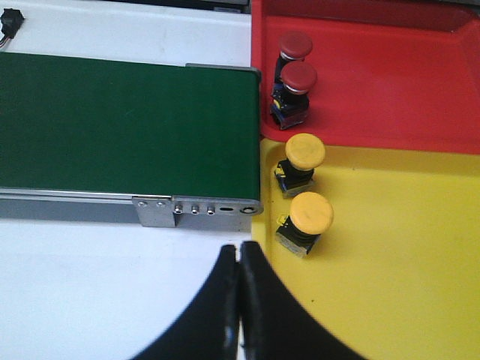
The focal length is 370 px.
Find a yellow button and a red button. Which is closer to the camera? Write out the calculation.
Yellow button: pixel (310, 210), depth ≈ 31.1 cm
Red button: pixel (295, 44), depth ≈ 40.2 cm
Compare the depths: 31.1 < 40.2
Closer to the camera: yellow button
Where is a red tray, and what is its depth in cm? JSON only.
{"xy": [395, 63], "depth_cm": 50.5}
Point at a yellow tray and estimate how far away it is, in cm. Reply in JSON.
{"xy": [388, 279], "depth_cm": 36.3}
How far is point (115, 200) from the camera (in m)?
0.32
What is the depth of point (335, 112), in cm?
45.6
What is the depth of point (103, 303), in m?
0.34
